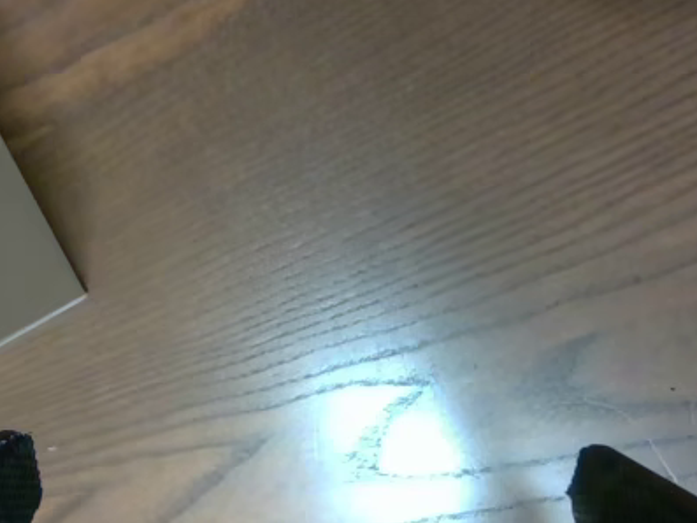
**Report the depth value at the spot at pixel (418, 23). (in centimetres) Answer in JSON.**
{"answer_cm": 22.9}

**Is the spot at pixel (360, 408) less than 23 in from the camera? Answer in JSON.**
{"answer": true}

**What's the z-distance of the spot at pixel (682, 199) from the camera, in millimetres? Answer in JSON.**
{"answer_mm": 233}

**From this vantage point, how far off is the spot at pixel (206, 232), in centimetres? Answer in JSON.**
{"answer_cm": 26.1}

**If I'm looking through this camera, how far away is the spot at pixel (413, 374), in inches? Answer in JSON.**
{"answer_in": 10.4}

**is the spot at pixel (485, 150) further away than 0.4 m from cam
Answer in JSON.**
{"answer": false}

